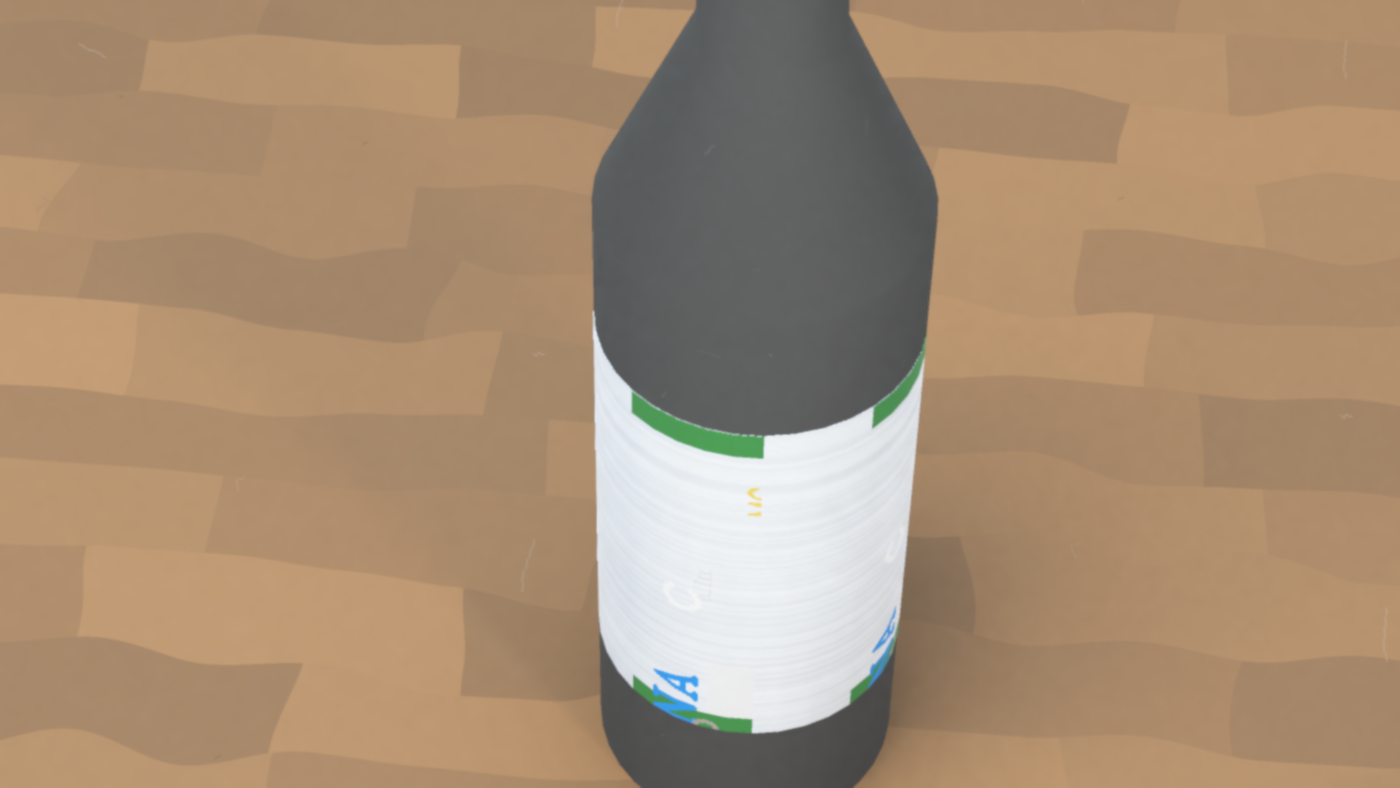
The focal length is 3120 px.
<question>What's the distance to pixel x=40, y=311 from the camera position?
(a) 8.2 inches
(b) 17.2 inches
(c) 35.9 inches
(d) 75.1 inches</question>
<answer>(c)</answer>
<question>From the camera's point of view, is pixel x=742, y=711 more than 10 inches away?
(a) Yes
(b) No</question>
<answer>(a)</answer>
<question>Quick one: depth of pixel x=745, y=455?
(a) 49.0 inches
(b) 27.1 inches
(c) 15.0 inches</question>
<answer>(b)</answer>
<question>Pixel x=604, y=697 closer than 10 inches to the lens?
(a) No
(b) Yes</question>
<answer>(a)</answer>
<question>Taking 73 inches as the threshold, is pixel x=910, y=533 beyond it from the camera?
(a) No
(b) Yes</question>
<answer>(a)</answer>
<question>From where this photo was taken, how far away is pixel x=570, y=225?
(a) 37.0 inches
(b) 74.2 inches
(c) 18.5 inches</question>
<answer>(a)</answer>
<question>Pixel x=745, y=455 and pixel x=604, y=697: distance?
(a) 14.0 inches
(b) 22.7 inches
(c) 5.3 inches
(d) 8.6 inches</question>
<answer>(c)</answer>
